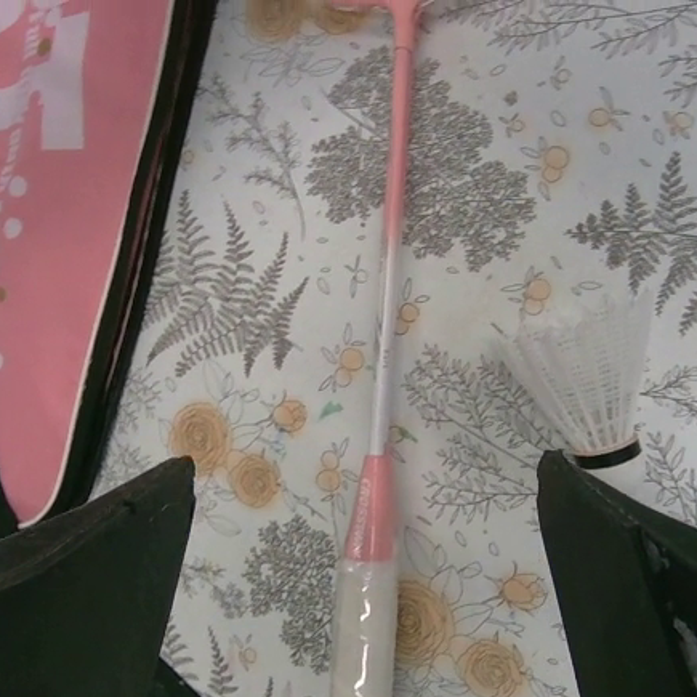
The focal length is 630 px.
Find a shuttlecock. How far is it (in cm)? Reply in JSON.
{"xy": [579, 359], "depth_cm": 27.2}
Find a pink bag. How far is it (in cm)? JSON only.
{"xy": [84, 87], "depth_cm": 35.6}
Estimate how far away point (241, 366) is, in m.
0.335
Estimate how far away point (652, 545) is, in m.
0.091
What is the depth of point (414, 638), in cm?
29.3
